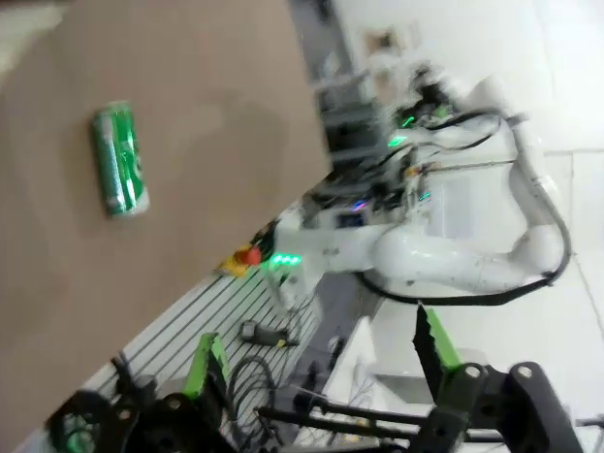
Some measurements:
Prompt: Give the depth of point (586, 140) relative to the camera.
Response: I'd say 276.9 centimeters.

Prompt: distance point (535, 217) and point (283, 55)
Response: Close to 71.0 centimeters.

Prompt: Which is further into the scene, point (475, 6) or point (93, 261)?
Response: It would be point (475, 6).

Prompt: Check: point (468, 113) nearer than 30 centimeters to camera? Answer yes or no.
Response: No

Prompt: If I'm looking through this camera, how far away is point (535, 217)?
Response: 66.4 centimeters.

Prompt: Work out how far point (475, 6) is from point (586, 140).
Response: I get 181.4 centimeters.

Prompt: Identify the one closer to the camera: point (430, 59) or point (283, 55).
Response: That would be point (283, 55).

